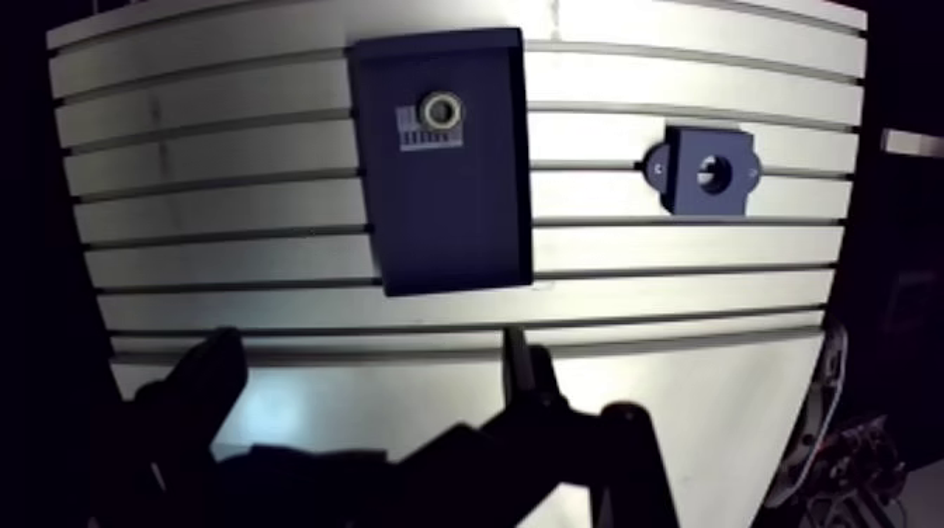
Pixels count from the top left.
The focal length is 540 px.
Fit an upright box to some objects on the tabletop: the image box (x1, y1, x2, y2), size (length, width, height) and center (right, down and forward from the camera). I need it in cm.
dark blue tray: [348, 28, 534, 296]; [21.2, 13.3, 3.0]; [-2.1, -7.7, 42.3] cm

